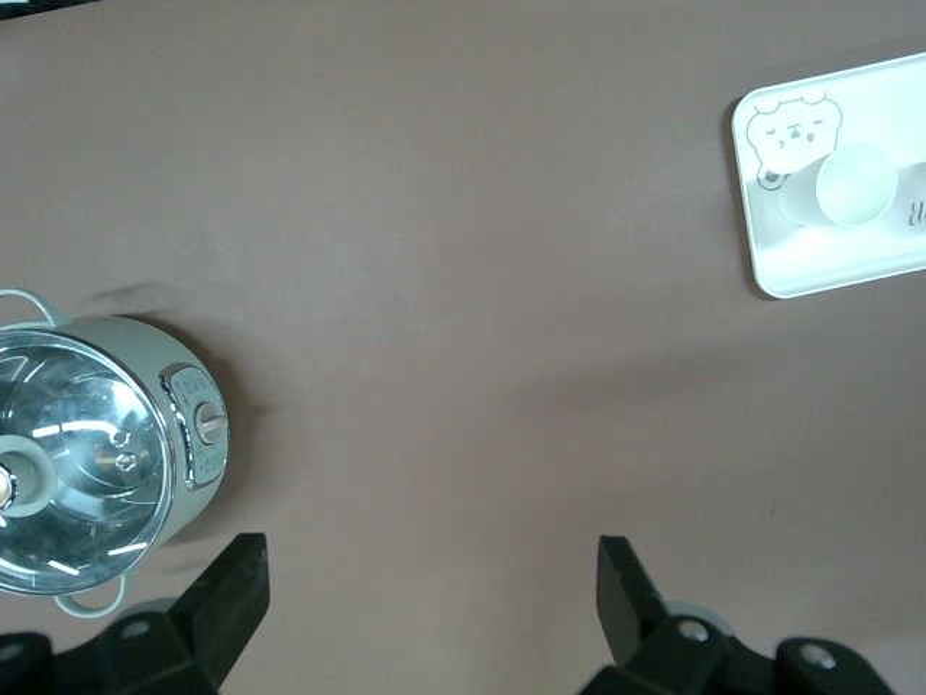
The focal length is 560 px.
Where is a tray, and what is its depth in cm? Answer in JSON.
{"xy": [834, 261], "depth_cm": 60.7}
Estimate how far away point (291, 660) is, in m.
0.659
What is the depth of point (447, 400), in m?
0.624
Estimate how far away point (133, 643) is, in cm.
10.3
